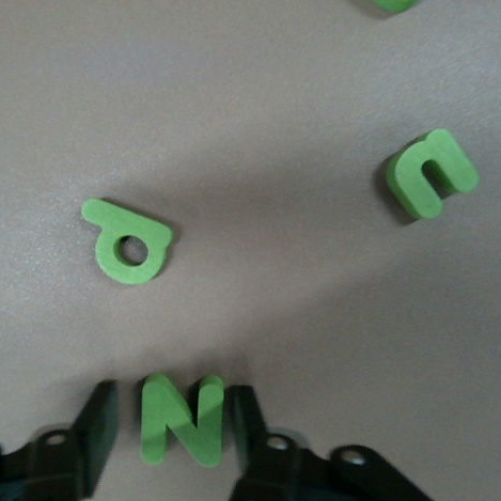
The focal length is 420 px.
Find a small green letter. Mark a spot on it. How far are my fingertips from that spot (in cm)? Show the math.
Where the fingertips would meet: pixel (174, 417), depth ≈ 16.4 cm
Small green letter: pixel (166, 411), depth ≈ 14.8 cm
Forward = object depth - fingertip depth = 14.8 - 16.4 = -1.6 cm
Right of the fingertips ≈ -0.2 cm
Down from the fingertips ≈ -0.8 cm
Straight-line distance = sqrt(forward^2 + right^2 + down^2) = sqrt((-1.6)^2 + (-0.2)^2 + (-0.8)^2) = 1.8 cm
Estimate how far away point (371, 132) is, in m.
0.14
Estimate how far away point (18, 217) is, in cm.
14.9
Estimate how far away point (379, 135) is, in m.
0.14
